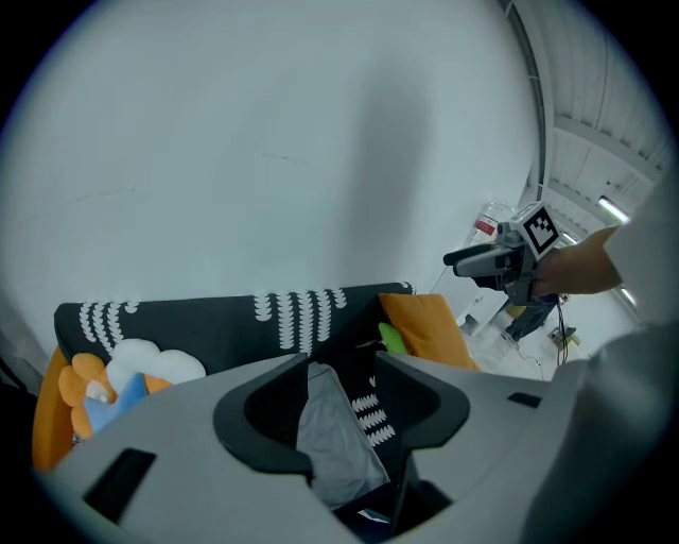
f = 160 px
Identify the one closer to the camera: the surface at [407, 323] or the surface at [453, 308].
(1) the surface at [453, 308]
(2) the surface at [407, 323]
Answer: 2
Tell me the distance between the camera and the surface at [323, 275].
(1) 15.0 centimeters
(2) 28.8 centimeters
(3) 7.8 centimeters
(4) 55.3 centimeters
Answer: 4
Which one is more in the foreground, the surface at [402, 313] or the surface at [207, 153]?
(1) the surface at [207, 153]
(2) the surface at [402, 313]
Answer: 1
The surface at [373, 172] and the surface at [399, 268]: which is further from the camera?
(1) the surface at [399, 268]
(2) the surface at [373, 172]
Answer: 1
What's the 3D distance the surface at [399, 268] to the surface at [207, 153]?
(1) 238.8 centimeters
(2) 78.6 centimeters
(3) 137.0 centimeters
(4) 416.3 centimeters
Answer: 2
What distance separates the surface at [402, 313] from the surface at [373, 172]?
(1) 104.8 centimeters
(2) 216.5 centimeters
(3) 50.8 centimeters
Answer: 3
